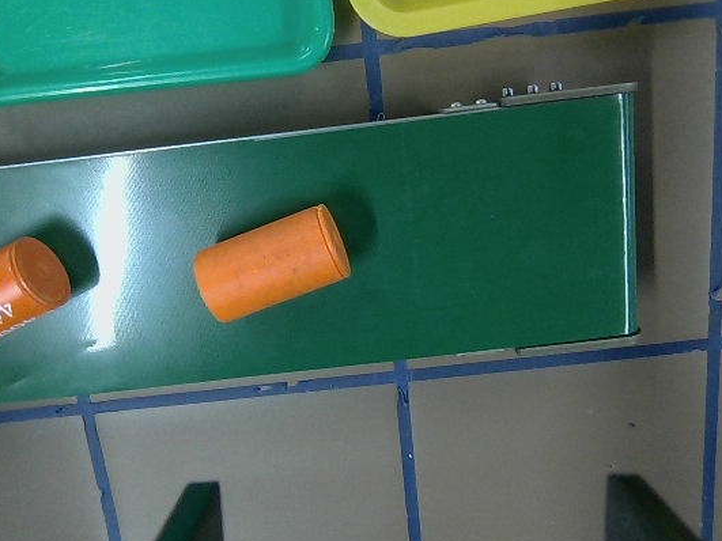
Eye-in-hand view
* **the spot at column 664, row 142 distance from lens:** 43.9cm
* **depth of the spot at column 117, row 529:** 52.1cm
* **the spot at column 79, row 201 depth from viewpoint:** 38.3cm
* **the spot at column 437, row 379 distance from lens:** 48.5cm
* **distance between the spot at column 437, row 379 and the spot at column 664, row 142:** 23.6cm
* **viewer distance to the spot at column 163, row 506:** 51.5cm
